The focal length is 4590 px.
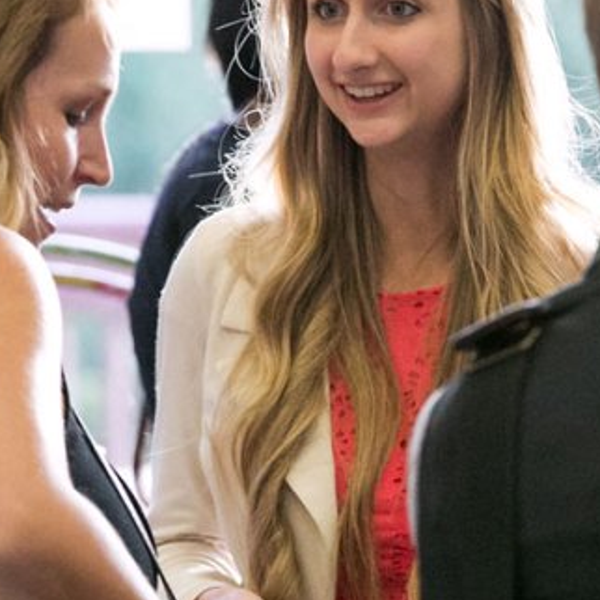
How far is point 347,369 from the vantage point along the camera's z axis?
516 cm

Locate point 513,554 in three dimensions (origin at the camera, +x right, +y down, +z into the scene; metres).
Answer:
(0.14, 0.16, 2.92)

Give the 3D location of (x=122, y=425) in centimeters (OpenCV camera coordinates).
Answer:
(-39, 28, 1017)

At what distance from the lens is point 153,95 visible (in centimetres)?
1079

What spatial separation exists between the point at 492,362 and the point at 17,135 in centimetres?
96

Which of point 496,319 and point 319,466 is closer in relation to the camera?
point 496,319

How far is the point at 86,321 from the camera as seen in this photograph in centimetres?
1009

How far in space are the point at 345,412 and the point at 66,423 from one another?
121cm

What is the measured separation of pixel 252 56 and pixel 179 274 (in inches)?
46.5

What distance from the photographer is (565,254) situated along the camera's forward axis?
17.3 feet

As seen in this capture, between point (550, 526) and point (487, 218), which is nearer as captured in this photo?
point (550, 526)

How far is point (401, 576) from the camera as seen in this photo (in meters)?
5.00

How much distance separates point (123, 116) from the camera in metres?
10.9

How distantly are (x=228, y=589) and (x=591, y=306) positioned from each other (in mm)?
2189

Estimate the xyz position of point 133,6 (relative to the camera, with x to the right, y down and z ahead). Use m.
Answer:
(-0.37, -0.65, 10.13)

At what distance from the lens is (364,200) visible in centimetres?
538

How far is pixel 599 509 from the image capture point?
2.84m

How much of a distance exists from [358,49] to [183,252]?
48cm

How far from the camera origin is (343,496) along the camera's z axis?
502 cm

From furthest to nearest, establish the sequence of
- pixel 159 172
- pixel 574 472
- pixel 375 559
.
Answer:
pixel 159 172 > pixel 375 559 > pixel 574 472

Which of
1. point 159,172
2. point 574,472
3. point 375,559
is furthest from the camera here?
point 159,172

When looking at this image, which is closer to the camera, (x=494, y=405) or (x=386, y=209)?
(x=494, y=405)

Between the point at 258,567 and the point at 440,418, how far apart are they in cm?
205
